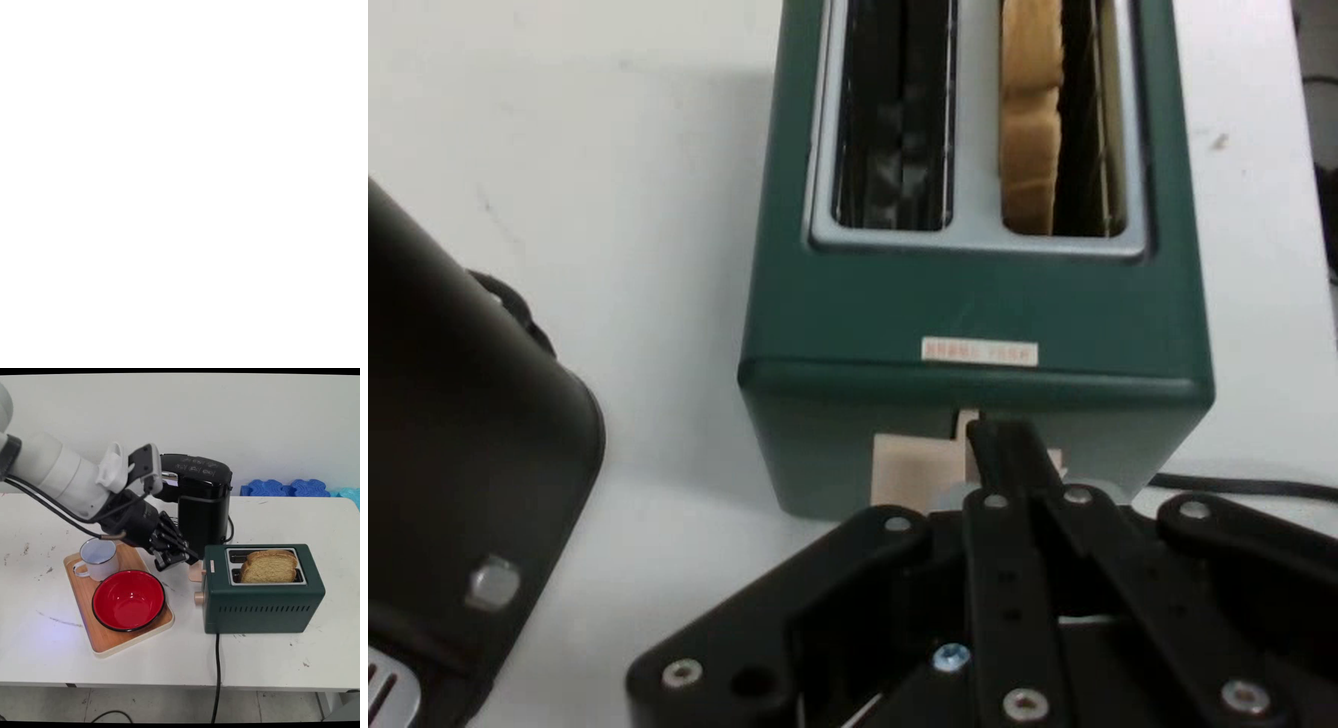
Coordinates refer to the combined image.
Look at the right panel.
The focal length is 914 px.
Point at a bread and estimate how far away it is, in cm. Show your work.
Position in the image: (1031, 106)
Edge pixels: (999, 118), (1059, 118)
Size in the image = 1059 - 999 = 60 px
Real size ~ 1.6 cm
Depth = focal length * real size / size in the image = 914 * 1.6 / 60 = 24.4 cm
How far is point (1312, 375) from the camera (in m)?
0.416
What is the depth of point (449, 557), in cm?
30.3
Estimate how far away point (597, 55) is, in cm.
50.1
